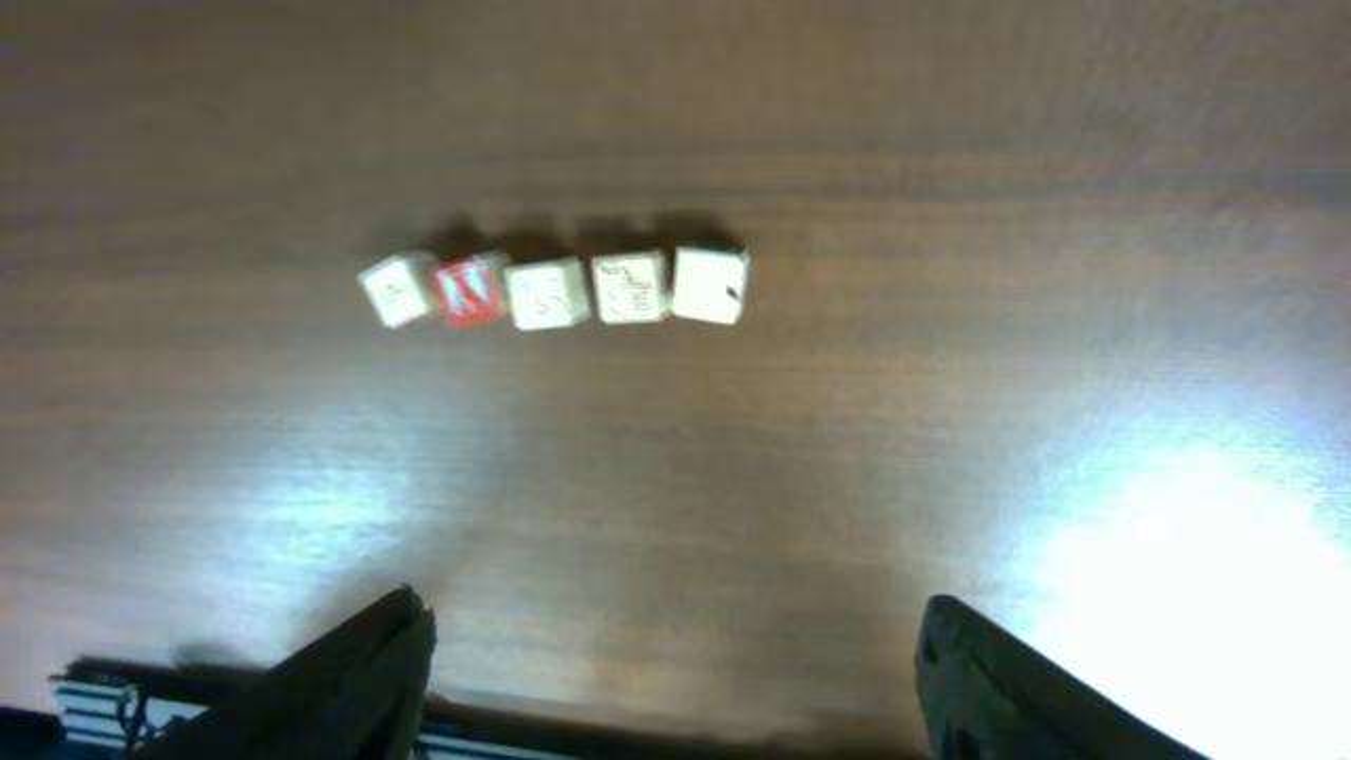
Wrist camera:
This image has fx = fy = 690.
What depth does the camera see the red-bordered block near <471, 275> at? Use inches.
Roughly 13.6 in
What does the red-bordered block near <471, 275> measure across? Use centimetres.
Roughly 3.3 cm
